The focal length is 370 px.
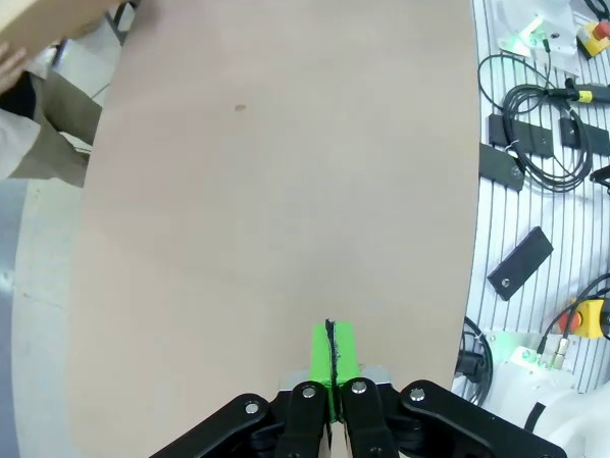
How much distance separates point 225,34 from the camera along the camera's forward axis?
0.533 m

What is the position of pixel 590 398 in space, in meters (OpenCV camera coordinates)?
(0.371, 0.215, 0.337)

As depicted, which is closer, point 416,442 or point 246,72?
point 416,442

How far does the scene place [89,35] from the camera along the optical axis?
1.567m

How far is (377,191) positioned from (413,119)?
122 millimetres

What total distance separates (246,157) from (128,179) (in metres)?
0.187

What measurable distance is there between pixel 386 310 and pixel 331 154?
0.744 feet

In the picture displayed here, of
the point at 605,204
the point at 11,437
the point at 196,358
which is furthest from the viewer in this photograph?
the point at 11,437

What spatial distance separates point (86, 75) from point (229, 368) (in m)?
1.766

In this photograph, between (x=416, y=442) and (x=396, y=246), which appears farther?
(x=396, y=246)

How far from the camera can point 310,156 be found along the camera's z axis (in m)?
0.506

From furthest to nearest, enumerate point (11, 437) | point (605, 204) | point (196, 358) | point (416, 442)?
point (11, 437), point (605, 204), point (196, 358), point (416, 442)

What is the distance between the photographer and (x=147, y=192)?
0.511 metres

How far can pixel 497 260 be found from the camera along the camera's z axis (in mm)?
631

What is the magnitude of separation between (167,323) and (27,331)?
1.530 meters

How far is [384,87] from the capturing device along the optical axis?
1.684 feet

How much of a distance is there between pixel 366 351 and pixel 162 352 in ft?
0.955

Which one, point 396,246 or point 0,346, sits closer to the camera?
point 396,246

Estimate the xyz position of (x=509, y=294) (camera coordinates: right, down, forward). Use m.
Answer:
(0.378, 0.118, 0.604)

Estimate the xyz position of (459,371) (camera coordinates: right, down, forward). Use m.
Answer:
(0.275, 0.251, 0.581)

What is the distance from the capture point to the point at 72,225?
145.0 centimetres

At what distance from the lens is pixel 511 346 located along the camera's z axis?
594 mm

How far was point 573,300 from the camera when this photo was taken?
61.0 centimetres
